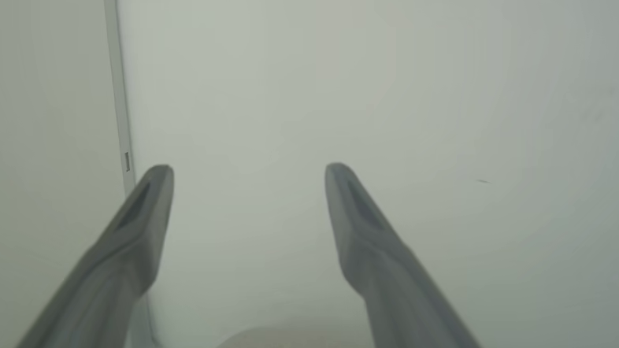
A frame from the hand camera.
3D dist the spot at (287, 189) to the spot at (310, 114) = 0.133 meters
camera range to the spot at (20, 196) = 0.536 meters
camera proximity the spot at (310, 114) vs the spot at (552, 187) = the spot at (552, 187)
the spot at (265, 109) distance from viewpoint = 0.620 meters
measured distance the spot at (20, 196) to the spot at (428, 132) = 0.609 meters
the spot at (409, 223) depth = 0.593 meters
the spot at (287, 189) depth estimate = 0.646 meters
